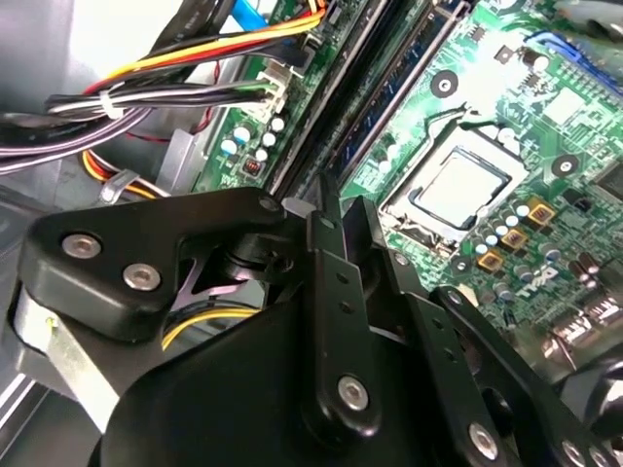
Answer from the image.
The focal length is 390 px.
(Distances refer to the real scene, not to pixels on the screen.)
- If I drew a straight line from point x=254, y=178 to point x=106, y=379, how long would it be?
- approximately 14.4 cm
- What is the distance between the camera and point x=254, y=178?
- approximately 19.9 cm
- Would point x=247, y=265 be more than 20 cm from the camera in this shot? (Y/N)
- N
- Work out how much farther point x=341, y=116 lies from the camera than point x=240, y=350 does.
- approximately 11.0 cm
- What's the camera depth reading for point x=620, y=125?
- approximately 17.4 cm
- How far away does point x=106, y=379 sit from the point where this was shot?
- approximately 6.4 cm
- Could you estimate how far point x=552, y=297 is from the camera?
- approximately 23.5 cm
